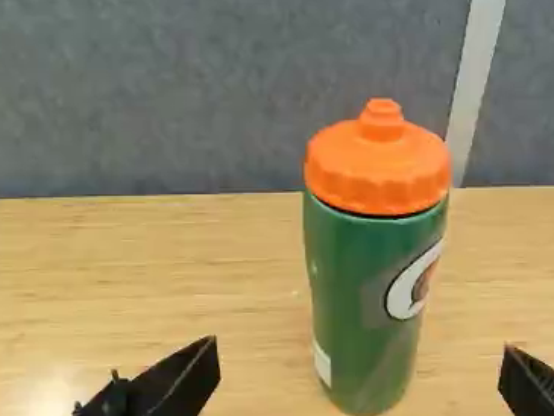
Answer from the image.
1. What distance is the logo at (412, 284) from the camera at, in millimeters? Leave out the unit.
177
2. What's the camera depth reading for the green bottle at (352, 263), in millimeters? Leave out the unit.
172
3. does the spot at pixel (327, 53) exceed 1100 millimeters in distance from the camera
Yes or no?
no
